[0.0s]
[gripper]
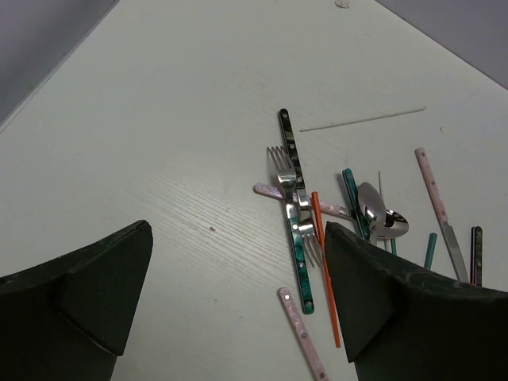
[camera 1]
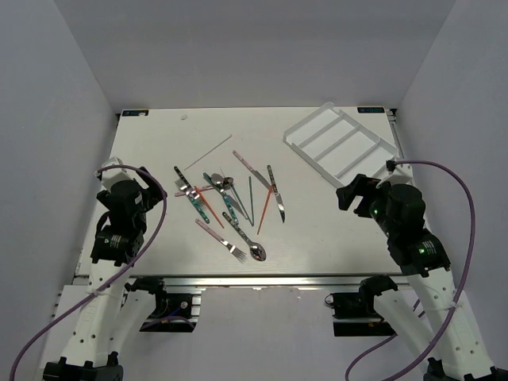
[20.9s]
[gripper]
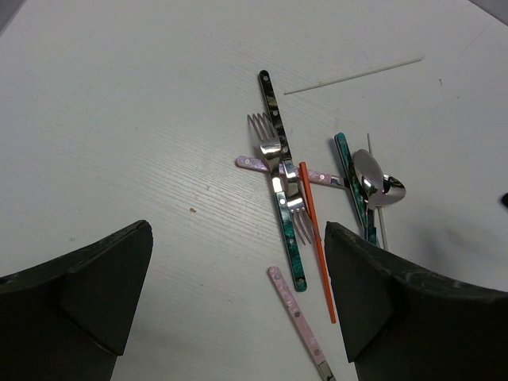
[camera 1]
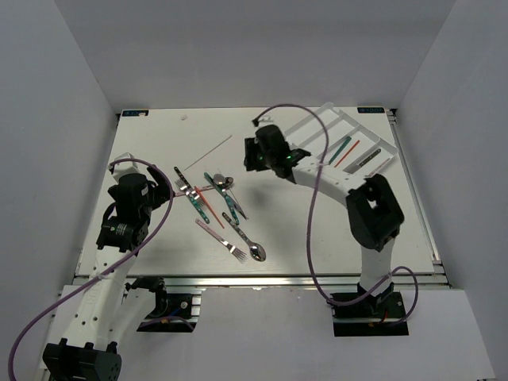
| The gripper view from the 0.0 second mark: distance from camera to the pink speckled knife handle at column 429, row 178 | 0.460 m. |
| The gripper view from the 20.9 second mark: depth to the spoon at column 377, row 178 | 0.373 m. |
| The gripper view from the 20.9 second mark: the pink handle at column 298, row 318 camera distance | 0.338 m. |
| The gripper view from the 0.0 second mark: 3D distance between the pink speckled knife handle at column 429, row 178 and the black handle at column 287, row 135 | 0.231 m. |
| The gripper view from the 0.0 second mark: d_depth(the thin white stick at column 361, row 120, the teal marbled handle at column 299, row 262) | 0.089 m. |
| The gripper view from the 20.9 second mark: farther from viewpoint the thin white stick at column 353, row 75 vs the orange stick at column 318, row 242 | The thin white stick. |
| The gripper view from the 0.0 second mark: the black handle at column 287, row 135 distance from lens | 0.406 m. |
